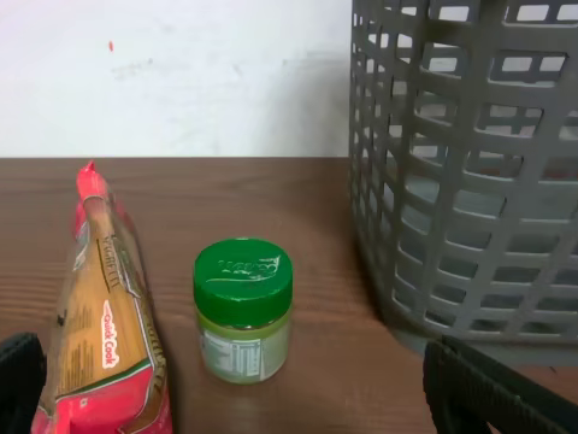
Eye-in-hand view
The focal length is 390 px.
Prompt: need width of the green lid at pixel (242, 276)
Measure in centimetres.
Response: It measures about 6.1 cm.

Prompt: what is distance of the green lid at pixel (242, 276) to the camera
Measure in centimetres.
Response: The camera is 24.8 cm from the green lid at pixel (242, 276).

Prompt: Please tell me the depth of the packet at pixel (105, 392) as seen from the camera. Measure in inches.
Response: I'd estimate 8.9 in.

